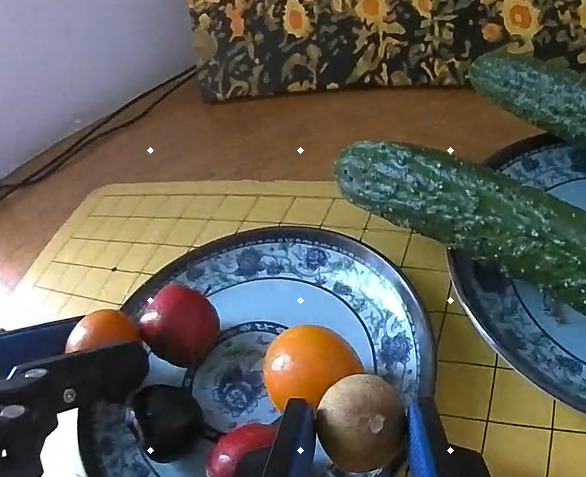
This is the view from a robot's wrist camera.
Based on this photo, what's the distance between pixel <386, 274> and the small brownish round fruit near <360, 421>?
8.4 centimeters.
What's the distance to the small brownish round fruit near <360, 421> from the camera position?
10.6 centimeters.
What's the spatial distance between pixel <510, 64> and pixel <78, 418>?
26.3 centimeters.
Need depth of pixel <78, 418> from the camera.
16.8 centimeters.
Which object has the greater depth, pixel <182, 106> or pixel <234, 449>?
Pixel <182, 106>.
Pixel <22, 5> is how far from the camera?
39.1 centimeters.
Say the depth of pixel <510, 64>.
20.9 centimeters.
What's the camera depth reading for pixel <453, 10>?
29.5 centimeters.
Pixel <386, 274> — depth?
18.1 centimeters.
